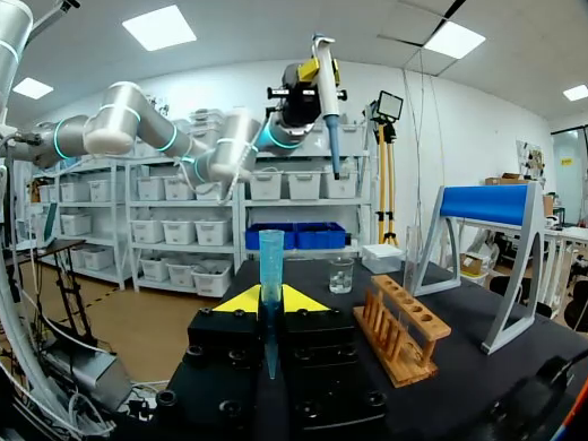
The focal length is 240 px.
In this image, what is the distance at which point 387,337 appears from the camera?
0.314 meters

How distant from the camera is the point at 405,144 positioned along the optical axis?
8.320ft

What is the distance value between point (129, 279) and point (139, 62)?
2651 mm

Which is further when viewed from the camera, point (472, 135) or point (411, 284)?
point (472, 135)

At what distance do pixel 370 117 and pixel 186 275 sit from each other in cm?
217.3

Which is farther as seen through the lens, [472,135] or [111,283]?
[472,135]

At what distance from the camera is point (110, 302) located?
1.696 m

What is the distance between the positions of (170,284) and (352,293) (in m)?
2.061

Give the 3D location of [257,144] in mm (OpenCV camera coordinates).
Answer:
(-88, -186, 557)

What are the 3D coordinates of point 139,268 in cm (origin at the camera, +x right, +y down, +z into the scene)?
(-170.4, 57.7, 223.1)

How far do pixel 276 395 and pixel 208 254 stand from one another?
2.332 m

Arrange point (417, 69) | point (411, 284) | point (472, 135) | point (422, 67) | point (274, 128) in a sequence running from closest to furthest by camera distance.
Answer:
point (411, 284) < point (274, 128) < point (422, 67) < point (417, 69) < point (472, 135)

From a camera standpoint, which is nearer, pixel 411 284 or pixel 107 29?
pixel 411 284

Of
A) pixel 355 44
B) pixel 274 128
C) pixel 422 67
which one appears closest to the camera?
pixel 274 128

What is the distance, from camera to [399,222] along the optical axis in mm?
2629

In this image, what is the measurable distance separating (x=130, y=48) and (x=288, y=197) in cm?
238.7

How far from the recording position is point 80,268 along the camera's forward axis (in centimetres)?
204.4

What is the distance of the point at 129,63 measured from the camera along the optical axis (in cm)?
188.1

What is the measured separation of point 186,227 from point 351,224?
1.722 metres

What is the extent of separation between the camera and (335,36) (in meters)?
1.906

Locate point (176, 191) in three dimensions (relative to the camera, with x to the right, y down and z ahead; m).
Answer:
(-1.094, -0.259, 2.038)

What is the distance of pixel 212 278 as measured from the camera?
1920 mm

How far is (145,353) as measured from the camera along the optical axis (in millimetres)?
1163
